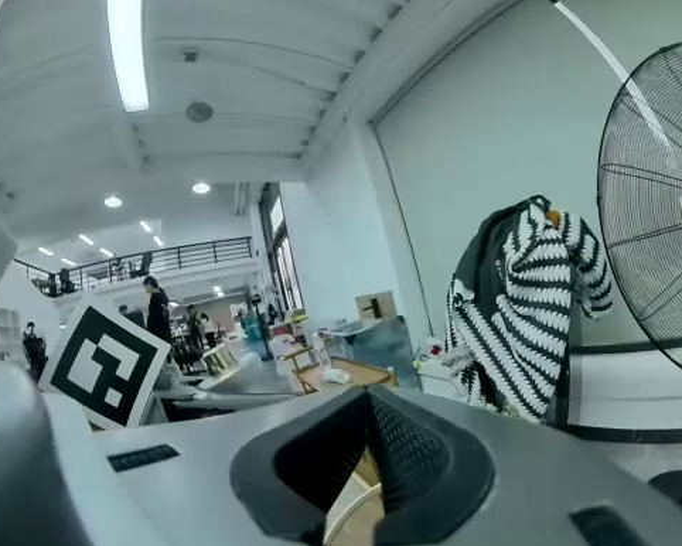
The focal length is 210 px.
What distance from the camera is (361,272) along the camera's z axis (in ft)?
6.51

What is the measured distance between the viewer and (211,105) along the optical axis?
1.46 m

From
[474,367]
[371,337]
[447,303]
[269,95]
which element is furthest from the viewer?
[269,95]

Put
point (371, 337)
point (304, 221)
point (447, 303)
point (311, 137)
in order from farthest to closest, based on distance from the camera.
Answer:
point (304, 221), point (311, 137), point (371, 337), point (447, 303)

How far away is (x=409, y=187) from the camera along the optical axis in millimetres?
1606

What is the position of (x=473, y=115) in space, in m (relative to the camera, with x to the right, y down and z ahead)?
(0.803, -1.015, 1.024)

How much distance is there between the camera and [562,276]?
39.9 cm

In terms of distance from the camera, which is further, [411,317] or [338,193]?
[338,193]

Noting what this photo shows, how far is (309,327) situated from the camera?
3.26 metres

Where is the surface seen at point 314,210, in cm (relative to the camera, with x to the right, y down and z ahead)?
(-33.3, -78.4, 263.0)

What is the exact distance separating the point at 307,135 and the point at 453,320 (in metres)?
2.44

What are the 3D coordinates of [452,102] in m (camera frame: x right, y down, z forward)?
(0.719, -1.178, 1.119)

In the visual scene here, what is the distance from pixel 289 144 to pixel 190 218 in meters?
4.86

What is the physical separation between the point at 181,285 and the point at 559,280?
6979 mm

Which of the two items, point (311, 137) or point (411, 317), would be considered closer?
point (411, 317)

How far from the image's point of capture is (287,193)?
10.982 feet

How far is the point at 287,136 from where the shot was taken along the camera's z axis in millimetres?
2158

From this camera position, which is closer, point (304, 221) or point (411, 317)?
point (411, 317)

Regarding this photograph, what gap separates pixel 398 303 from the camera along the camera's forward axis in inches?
63.65

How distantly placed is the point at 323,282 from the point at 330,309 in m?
0.35

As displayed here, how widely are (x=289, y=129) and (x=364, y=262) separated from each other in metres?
1.64

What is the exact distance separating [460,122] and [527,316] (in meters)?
1.31

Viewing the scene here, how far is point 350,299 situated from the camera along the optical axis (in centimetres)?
224.2
